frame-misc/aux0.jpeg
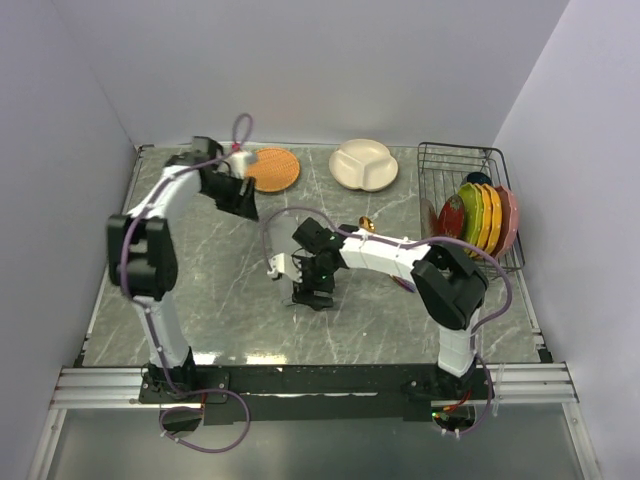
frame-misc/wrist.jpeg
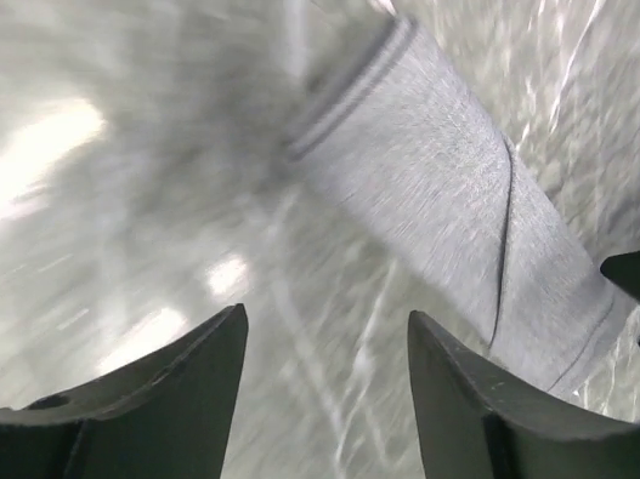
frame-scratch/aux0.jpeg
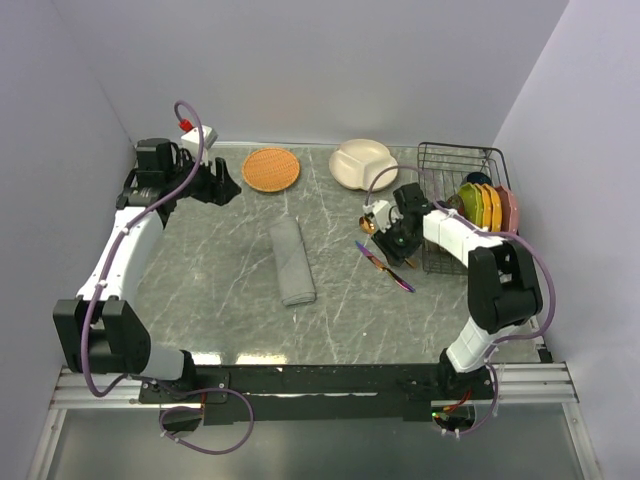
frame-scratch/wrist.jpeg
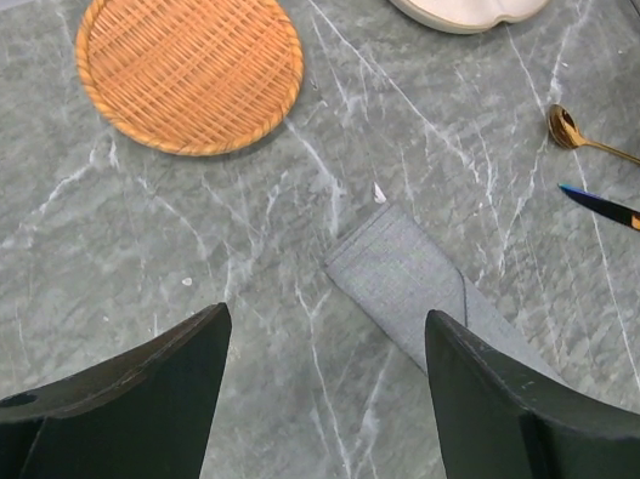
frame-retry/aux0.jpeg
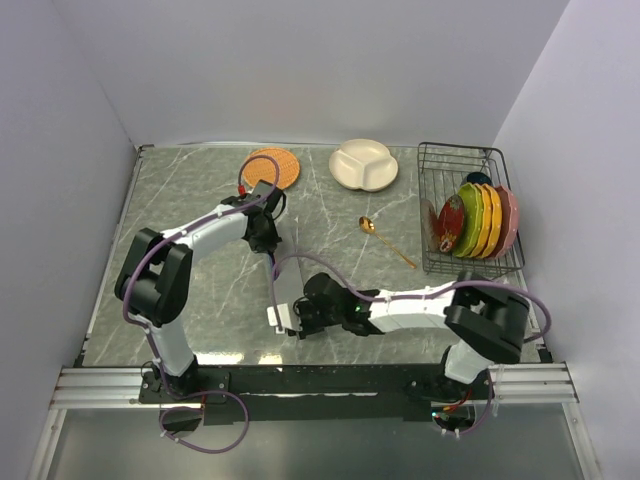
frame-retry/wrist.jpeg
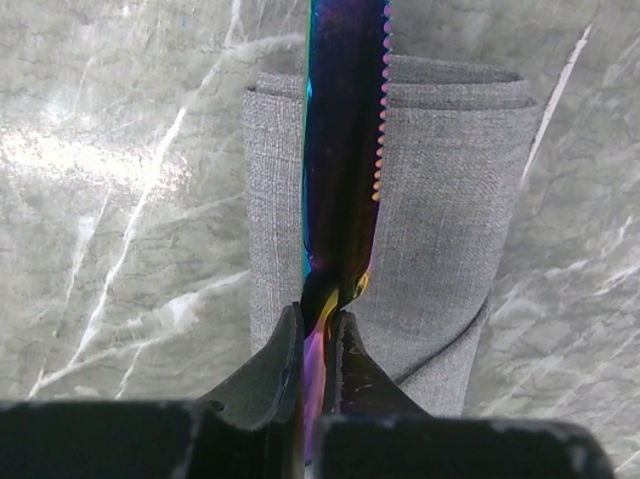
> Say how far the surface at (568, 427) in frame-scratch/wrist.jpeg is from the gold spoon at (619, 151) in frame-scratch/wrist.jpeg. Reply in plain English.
A string stretched from the surface at (568, 427) in frame-scratch/wrist.jpeg to the gold spoon at (619, 151) in frame-scratch/wrist.jpeg would measure 51.5 centimetres.
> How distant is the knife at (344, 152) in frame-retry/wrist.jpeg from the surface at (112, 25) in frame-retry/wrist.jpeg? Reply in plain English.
Measured in 3D, the distance from the surface at (112, 25) in frame-retry/wrist.jpeg to the knife at (344, 152) in frame-retry/wrist.jpeg is 7.9 centimetres.
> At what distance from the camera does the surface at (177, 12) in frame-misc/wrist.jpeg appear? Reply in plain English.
Seen from the camera, the surface at (177, 12) in frame-misc/wrist.jpeg lies at a depth of 19.6 centimetres.
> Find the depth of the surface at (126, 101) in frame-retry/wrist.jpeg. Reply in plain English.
The surface at (126, 101) in frame-retry/wrist.jpeg sits 14.9 centimetres from the camera.
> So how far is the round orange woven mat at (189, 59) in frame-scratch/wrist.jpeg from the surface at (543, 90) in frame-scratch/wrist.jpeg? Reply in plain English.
The real-world distance between the round orange woven mat at (189, 59) in frame-scratch/wrist.jpeg and the surface at (543, 90) in frame-scratch/wrist.jpeg is approximately 34.4 centimetres.
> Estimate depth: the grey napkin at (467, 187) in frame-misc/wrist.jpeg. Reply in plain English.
Measured from the camera, the grey napkin at (467, 187) in frame-misc/wrist.jpeg is 24.1 centimetres away.
